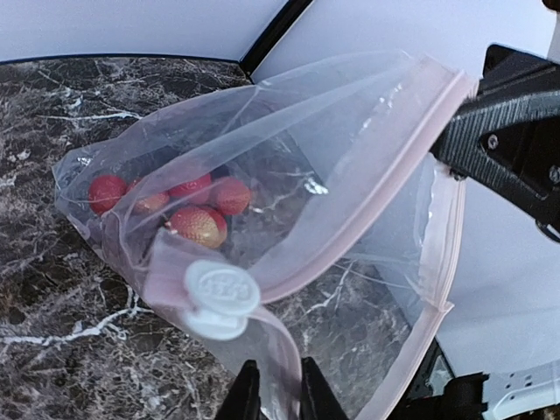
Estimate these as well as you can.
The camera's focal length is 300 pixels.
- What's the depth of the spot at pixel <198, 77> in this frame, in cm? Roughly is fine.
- 49 cm from the camera.
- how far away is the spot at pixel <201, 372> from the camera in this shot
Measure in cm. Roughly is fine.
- Roughly 26 cm.
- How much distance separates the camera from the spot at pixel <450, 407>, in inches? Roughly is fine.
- About 12 in from the camera.
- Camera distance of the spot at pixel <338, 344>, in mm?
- Around 384 mm.
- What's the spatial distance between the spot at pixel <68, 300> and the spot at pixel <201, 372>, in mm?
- 145 mm
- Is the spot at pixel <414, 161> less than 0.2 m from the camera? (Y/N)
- Y
